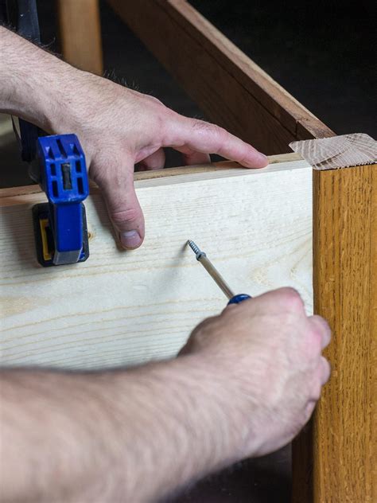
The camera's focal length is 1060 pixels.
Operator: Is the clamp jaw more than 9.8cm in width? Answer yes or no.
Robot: No.
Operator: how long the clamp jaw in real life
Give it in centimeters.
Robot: ~9.5cm.
